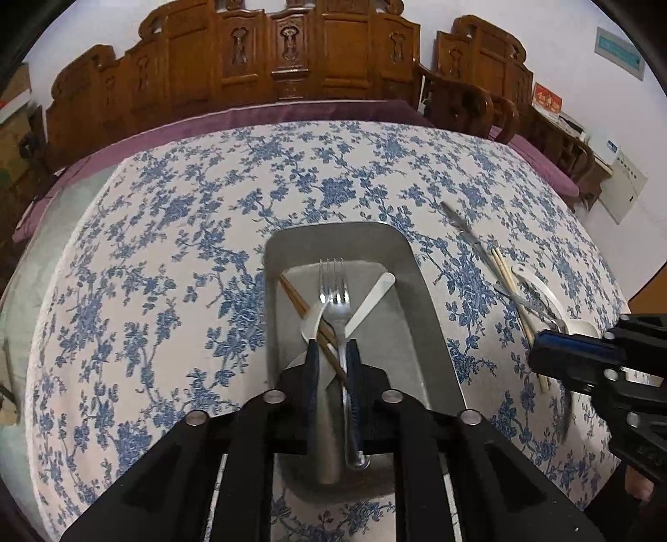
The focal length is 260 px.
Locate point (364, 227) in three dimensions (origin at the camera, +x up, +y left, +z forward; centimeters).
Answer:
(5.1, -2.8, 22.4)

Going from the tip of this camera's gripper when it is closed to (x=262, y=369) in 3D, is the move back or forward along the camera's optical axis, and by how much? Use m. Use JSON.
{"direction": "forward", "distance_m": 0.067}

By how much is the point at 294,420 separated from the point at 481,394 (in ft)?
0.648

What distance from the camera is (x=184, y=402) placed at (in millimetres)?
174

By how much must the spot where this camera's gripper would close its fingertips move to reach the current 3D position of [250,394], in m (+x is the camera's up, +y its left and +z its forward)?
(-0.054, 0.066, 0.054)

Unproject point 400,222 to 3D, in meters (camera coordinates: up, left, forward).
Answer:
(0.076, -0.084, 0.305)

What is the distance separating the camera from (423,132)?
1.632 feet

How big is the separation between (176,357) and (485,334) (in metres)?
0.299

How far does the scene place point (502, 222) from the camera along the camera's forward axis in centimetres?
33.1

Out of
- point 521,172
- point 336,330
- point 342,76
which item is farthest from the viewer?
point 342,76

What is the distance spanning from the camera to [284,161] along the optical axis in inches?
14.80

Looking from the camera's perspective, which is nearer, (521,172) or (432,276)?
(432,276)

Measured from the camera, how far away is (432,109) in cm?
81.0

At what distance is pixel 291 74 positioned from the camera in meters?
0.820

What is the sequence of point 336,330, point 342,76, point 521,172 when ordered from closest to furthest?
1. point 336,330
2. point 521,172
3. point 342,76

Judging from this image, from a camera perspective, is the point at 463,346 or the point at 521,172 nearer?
the point at 463,346

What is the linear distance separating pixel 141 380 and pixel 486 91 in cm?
99.7

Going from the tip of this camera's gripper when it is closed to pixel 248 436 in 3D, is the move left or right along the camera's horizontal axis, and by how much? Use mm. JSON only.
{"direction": "left", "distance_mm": 24}

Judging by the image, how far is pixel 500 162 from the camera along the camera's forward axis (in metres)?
0.469

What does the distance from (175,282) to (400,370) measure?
0.787ft

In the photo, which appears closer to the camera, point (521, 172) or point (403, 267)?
point (403, 267)

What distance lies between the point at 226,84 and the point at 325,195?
3.248ft

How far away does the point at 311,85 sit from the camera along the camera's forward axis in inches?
34.21

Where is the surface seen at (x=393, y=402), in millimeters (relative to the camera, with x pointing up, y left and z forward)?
(-38, -20, 75)

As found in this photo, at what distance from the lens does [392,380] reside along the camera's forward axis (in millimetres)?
196

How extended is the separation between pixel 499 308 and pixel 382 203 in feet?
0.649

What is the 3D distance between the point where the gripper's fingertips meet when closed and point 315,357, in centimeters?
2.1
